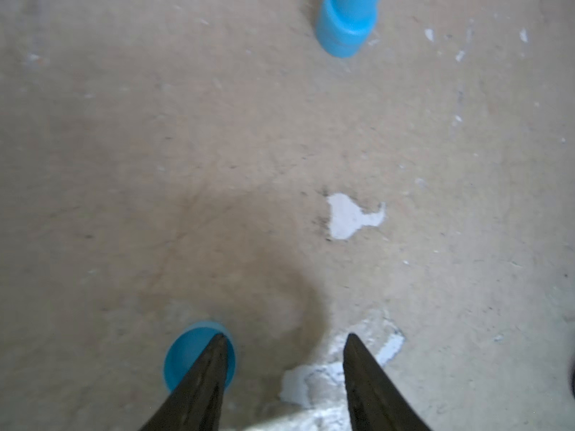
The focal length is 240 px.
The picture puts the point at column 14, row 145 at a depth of 0.091 meters.
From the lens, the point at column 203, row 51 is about 0.108 meters away.
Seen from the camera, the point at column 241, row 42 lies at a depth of 0.112 meters.
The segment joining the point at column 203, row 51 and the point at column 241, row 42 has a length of 0.018 meters.
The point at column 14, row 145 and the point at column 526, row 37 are 0.273 meters apart.
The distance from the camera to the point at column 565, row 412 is 0.133 meters.
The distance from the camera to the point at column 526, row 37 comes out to 0.150 meters.
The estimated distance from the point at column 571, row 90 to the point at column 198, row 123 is 0.232 meters.
